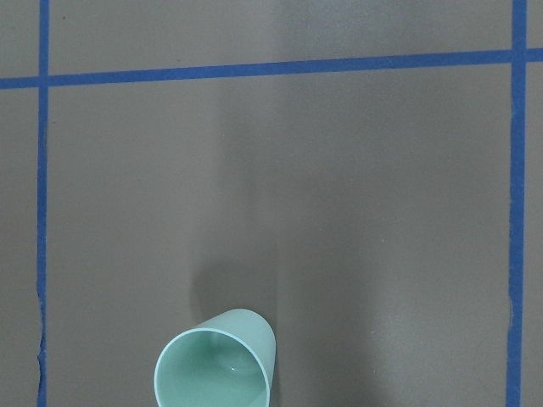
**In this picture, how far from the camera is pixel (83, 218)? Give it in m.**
Roughly 0.358 metres.

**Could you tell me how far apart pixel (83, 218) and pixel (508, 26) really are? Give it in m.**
About 0.386 metres.

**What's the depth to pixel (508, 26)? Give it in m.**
It's roughly 0.294 metres from the lens.

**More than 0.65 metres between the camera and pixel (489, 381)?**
nope

